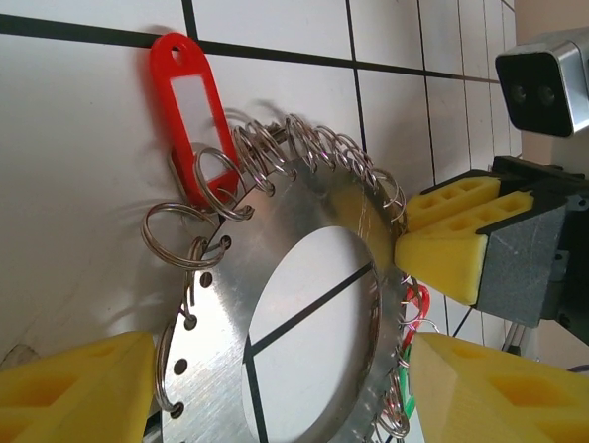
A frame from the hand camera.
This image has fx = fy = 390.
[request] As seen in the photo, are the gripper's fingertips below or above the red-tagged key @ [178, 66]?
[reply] below
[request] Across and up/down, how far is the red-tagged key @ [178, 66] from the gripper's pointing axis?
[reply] 2.9 centimetres to the left, then 5.9 centimetres up
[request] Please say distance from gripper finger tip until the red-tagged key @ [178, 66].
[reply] 7.9 centimetres
